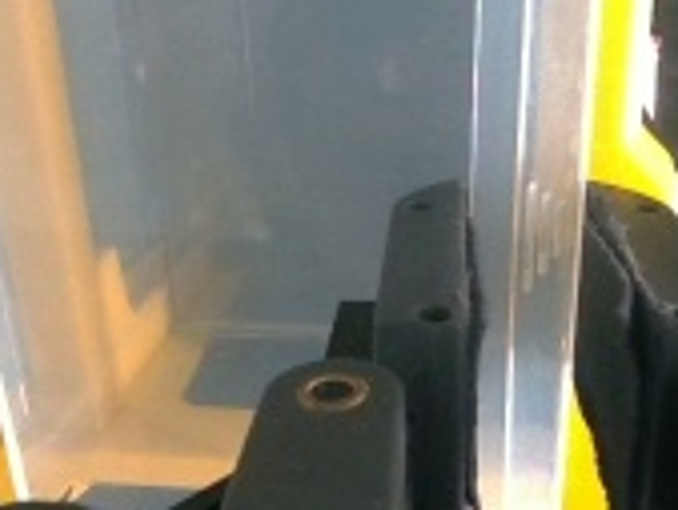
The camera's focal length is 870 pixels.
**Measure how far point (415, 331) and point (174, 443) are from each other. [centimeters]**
10.3 centimeters

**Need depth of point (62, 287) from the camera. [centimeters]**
16.2 centimeters

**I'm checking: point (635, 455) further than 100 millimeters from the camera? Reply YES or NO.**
NO

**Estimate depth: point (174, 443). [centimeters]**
17.2 centimeters

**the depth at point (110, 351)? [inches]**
6.8 inches

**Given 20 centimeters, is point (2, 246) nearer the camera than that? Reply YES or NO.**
YES

